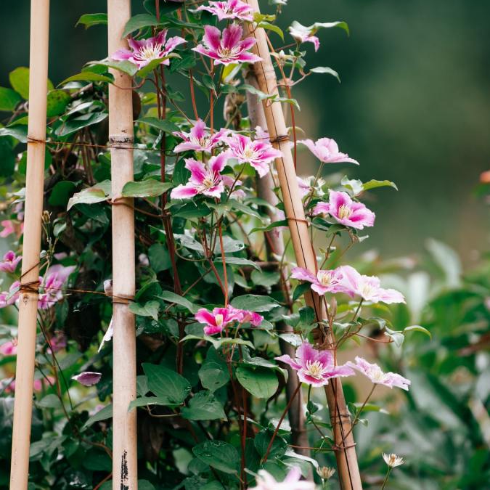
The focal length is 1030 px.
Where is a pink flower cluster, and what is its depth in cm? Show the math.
Position in the image: (348, 284)
Edge pixels: (292, 271), (403, 297)
Apparent size = √((403 − 292)² + (297 − 271)²) = 114 px
Real size ≈ 12.6 cm
Depth = focal length × real size ÷ apparent size = 1030 × 12.6 ÷ 114 = 113.8 cm
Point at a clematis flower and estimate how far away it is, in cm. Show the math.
Position in the image: (149, 49)
Edge pixels: (111, 59), (185, 40)
Apparent size = √((185 − 111)² + (59 − 40)²) = 76 px
Real size ≈ 8.5 cm
Depth = focal length × real size ÷ apparent size = 1030 × 8.5 ÷ 76 = 115.2 cm
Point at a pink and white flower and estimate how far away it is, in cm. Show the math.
Position in the image: (315, 365)
Edge pixels: (275, 358), (352, 374)
Apparent size = √((352 − 275)² + (374 − 358)²) = 79 px
Real size ≈ 8.7 cm
Depth = focal length × real size ÷ apparent size = 1030 × 8.7 ÷ 79 = 113.4 cm
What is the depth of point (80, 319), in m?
1.298
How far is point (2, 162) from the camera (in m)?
1.348
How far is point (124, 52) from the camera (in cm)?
113.6
